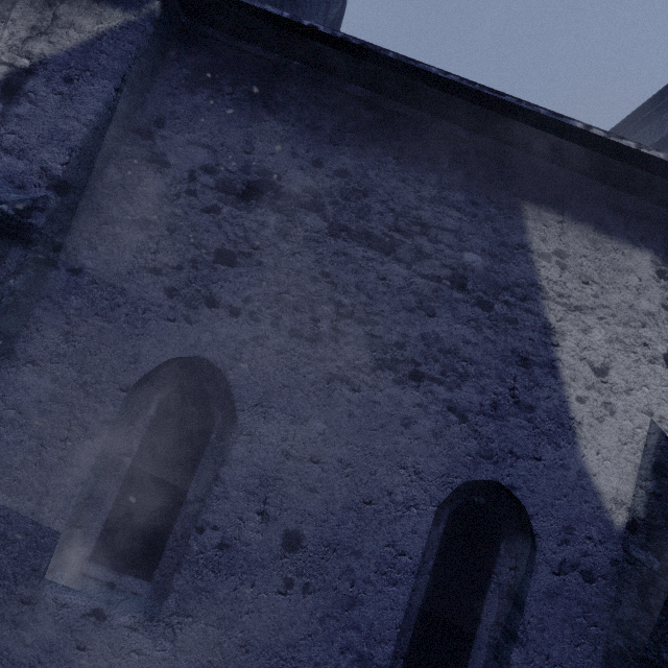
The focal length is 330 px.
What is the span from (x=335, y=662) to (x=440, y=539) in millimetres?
1316

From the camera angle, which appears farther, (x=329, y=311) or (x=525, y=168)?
(x=525, y=168)

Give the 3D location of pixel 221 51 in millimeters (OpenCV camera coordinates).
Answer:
(-1144, -2878, 3404)

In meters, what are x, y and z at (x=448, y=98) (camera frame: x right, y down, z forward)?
(1.06, -2.18, 3.10)

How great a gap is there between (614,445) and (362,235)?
3085 mm

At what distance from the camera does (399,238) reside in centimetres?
326

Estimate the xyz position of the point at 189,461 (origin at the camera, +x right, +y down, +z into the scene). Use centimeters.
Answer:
(-133, 118, 307)

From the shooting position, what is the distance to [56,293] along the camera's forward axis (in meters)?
2.99

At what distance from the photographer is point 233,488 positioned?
2875mm

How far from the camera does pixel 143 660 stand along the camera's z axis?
267 cm

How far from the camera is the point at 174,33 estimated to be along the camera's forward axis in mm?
3365

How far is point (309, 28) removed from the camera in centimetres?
291

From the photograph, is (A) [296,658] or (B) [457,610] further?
(B) [457,610]

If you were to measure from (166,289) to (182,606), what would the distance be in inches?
105

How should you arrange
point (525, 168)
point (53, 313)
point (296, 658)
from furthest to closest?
point (525, 168), point (53, 313), point (296, 658)

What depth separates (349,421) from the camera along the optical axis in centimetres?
301

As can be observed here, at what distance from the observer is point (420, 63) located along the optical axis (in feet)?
9.40

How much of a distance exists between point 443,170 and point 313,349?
223 cm

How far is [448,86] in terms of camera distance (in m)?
2.94

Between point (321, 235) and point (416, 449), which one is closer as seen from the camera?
point (416, 449)

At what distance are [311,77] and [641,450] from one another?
4866 millimetres

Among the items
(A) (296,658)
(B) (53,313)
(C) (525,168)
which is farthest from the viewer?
(C) (525,168)

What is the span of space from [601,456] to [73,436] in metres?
4.73
